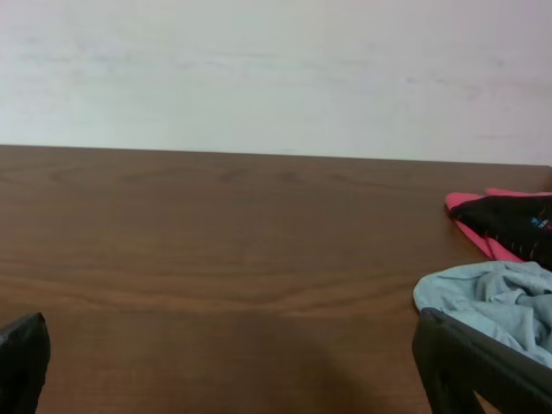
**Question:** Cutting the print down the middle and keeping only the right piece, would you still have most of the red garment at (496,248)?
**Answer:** Yes

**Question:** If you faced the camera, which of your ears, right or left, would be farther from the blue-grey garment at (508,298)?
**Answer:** Right

